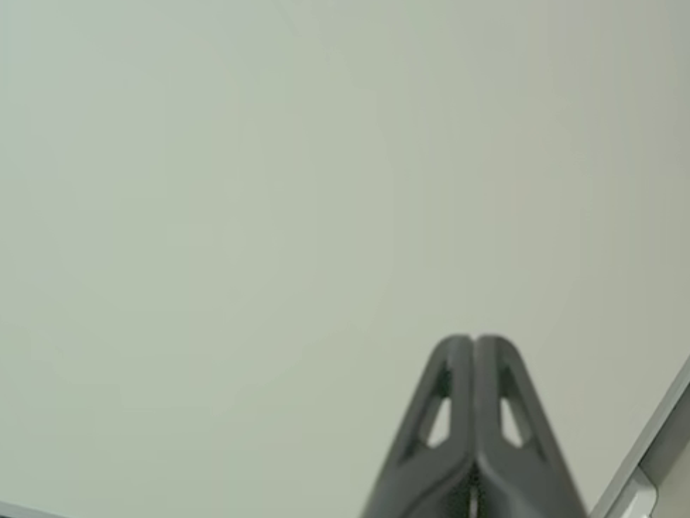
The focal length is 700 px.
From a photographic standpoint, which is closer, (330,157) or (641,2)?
(641,2)

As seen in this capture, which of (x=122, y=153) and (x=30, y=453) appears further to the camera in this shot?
(x=30, y=453)

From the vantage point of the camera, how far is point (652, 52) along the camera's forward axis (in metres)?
0.638

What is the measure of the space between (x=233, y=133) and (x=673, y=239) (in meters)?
0.471

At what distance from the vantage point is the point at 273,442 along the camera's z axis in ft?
2.878

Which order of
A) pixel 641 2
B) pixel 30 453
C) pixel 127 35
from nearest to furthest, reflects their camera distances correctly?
pixel 641 2 → pixel 127 35 → pixel 30 453

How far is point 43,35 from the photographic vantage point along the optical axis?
2.307 feet

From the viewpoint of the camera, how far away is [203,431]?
2.884 feet

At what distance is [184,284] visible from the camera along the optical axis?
0.796 m

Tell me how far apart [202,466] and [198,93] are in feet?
1.521

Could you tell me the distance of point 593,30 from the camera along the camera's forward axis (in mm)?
638

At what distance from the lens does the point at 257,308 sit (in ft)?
2.621

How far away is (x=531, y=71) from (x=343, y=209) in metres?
0.235

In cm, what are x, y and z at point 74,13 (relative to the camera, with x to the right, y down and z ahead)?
(-23.9, -21.9, 69.2)

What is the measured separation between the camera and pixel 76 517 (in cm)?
95.8

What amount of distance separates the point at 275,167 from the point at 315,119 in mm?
65

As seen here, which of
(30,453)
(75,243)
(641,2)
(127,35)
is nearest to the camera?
(641,2)

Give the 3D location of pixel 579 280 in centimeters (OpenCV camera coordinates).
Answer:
(25.9, 2.2, 74.1)

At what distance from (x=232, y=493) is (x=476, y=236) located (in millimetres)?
474

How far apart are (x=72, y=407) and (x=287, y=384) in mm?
258

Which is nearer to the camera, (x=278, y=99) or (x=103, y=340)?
(x=278, y=99)

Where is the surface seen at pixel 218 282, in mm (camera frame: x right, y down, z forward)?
(-135, 28, 791)

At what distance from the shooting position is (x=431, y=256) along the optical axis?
2.459 ft
